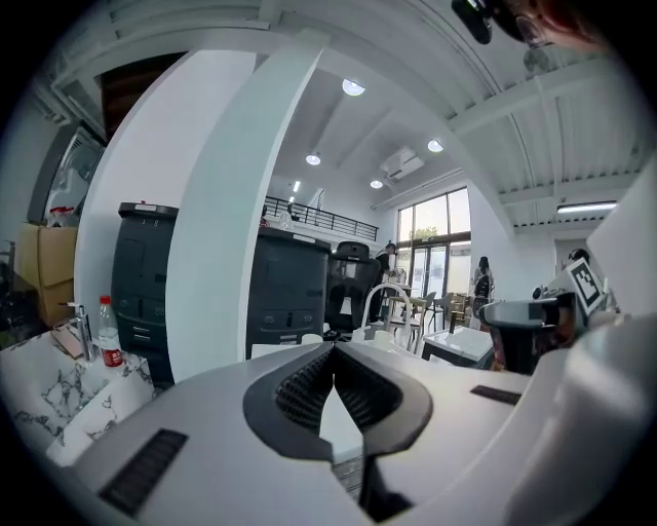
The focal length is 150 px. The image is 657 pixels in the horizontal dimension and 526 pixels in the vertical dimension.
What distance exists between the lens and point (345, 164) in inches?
216.46

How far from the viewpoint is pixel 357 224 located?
6.782 meters

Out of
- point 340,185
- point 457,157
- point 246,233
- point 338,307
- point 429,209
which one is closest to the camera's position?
point 246,233

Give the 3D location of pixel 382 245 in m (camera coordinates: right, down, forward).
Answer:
(2.473, -0.977, 7.107)

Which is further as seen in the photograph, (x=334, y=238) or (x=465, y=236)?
(x=334, y=238)

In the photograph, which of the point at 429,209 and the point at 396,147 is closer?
the point at 396,147

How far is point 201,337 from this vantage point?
1.069 ft

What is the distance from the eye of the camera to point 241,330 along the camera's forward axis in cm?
41.0

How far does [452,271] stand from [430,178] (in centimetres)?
329.1

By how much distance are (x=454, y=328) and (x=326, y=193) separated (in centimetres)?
622.0

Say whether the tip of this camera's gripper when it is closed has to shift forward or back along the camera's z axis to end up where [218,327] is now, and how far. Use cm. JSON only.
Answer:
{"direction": "forward", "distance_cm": 23.6}

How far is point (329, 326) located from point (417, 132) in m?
5.687

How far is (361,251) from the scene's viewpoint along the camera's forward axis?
1.338m

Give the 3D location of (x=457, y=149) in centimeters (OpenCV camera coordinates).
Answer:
(390.8, -357.9, 328.7)

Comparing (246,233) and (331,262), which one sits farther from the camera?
(331,262)

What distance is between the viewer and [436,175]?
13.738 ft

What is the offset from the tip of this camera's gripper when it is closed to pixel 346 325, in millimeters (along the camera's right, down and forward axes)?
(139, 485, 1235)

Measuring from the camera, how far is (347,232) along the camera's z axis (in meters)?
6.609

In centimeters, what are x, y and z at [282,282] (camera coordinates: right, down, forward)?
(-25.4, 8.8, 80.9)

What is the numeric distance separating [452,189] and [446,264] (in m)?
2.739

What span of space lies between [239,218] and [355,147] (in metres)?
5.939

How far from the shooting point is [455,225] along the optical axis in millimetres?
4359

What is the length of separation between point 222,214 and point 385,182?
23.236ft

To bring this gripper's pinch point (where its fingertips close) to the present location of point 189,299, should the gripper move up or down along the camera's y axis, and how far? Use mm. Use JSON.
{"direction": "down", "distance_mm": 35}

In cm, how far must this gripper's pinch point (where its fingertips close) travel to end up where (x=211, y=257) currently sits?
39.6

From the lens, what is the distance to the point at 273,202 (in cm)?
561.7

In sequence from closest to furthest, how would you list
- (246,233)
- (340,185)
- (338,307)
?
(246,233), (338,307), (340,185)
